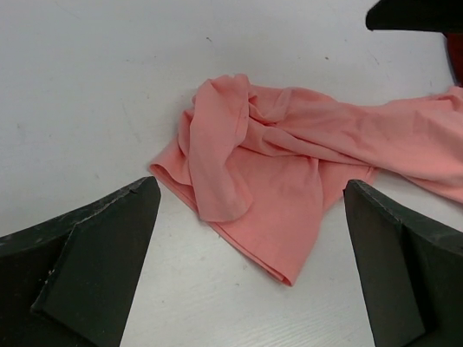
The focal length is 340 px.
[INFO] the cloth at (260, 158) from gripper fingertips: 29 centimeters
